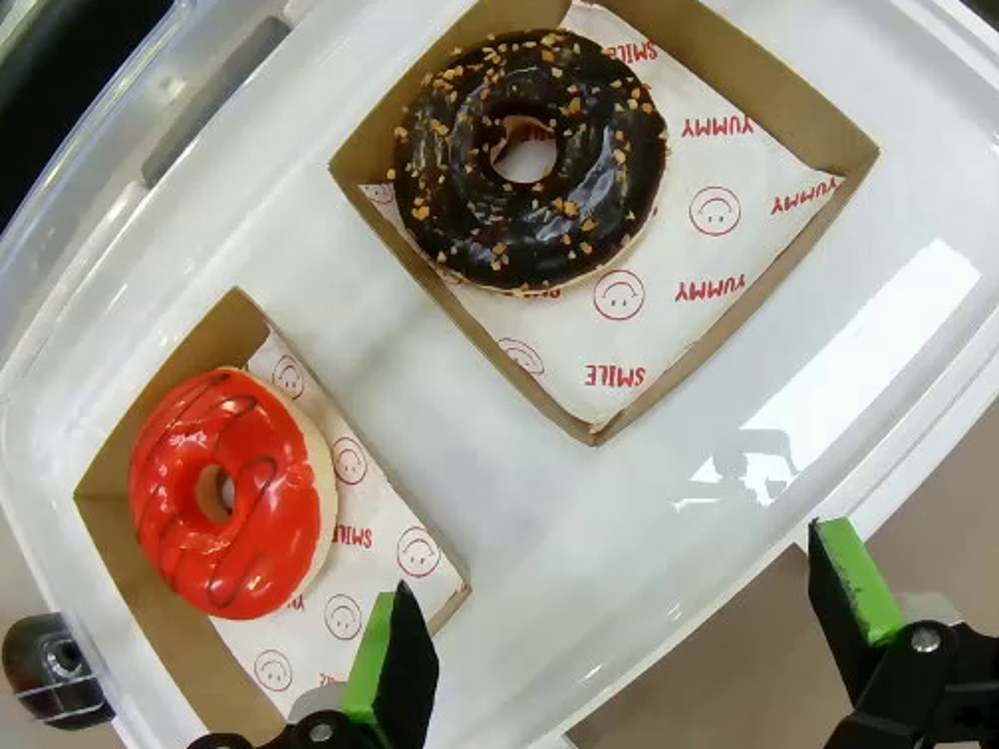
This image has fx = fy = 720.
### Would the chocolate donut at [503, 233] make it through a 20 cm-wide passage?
yes

